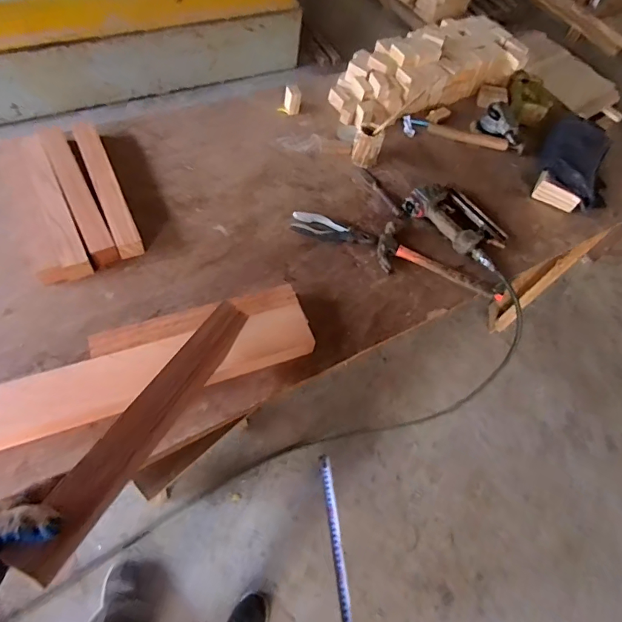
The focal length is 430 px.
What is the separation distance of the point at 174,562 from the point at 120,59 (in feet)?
7.230

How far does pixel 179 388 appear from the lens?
1.783ft

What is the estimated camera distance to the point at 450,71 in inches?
46.87

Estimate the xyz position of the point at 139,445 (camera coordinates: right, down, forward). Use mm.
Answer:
(-194, 153, 491)

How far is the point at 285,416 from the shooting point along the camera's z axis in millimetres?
1491

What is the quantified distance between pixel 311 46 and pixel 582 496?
2.529m

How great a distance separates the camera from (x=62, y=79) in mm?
2057

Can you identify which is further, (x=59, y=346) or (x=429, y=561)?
(x=429, y=561)

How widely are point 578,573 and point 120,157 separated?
5.789 ft

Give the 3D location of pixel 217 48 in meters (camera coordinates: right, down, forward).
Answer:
(-0.486, -1.373, 2.264)

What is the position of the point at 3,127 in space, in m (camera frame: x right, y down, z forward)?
(-1.489, -0.891, 2.096)

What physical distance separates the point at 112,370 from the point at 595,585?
1.525 m

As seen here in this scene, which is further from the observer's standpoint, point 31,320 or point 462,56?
point 462,56

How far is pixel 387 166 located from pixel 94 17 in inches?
66.07

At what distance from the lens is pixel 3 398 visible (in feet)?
2.302

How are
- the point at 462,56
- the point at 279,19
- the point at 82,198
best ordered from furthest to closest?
the point at 279,19
the point at 462,56
the point at 82,198

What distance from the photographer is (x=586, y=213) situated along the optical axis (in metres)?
1.077

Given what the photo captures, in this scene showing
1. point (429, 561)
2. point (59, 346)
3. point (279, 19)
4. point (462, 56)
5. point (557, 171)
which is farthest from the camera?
point (279, 19)

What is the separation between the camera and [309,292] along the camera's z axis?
0.932 meters

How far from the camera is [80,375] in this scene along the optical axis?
732 mm

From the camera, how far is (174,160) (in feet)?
3.458

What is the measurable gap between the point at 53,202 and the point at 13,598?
3.571 ft

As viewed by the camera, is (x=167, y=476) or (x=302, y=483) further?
(x=302, y=483)
